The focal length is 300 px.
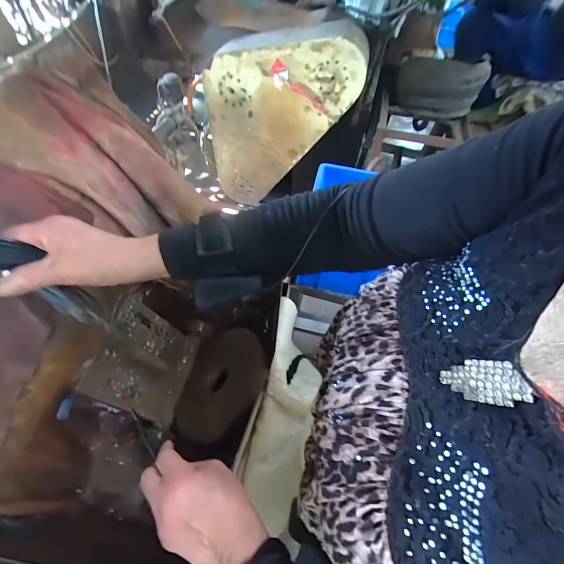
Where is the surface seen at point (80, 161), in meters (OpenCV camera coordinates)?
(-0.264, -0.157, 0.398)

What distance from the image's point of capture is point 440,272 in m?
0.233

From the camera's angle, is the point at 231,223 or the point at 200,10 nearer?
the point at 231,223

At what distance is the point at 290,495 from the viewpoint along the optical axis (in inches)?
18.06

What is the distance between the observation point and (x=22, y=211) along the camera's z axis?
336mm

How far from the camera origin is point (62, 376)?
36.1cm

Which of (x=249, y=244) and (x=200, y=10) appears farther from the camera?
(x=200, y=10)

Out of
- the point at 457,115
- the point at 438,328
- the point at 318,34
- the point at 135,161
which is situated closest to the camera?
the point at 438,328

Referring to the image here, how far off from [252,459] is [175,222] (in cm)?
39.0

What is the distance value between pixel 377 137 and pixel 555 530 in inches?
61.53

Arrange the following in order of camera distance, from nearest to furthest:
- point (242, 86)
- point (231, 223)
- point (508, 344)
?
point (508, 344) < point (231, 223) < point (242, 86)

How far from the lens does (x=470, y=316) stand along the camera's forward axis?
0.604 feet

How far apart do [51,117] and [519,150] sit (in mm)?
499

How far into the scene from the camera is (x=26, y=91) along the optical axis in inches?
14.74

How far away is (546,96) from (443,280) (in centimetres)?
182.6

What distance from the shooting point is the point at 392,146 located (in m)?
1.848

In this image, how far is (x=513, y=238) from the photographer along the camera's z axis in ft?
0.611

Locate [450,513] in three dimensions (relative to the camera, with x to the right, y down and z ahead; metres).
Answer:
(0.083, 0.115, 0.150)

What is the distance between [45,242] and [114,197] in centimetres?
17.6

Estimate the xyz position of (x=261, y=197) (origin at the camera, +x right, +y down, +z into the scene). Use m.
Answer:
(-0.109, -0.449, 1.620)

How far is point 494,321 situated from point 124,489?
584 millimetres

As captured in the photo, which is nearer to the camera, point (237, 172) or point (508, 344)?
point (508, 344)

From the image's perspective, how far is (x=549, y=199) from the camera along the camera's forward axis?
0.574 ft
